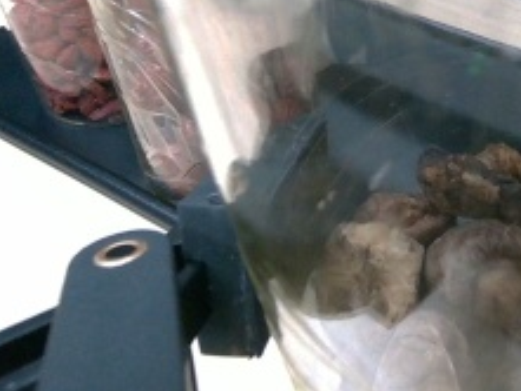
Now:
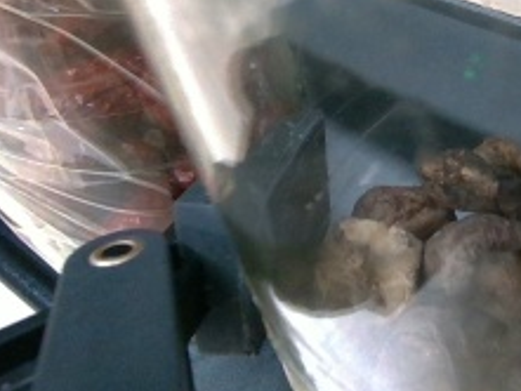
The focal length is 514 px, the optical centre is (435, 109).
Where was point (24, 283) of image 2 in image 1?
[100, 180]
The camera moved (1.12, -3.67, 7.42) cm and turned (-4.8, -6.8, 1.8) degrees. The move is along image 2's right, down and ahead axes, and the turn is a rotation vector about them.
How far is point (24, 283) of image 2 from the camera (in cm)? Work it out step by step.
In image 1: (100, 180)
Lens distortion: small
Corrected for the turn = (100, 180) rotated by (4.8, 6.8, -1.8) degrees = (185, 142)
Parallax in x = 185 - 24 = 161 px
Pixels from centre = 185 - 435 = -250 px
Depth = (focal length * move right - pixels from centre * move ahead) / parallax = (514 * 1.12 - (-250) * 7.42) / 161 = (575.68 - (-1855)) / 161 = 2430.68 / 161 = 15.1 cm
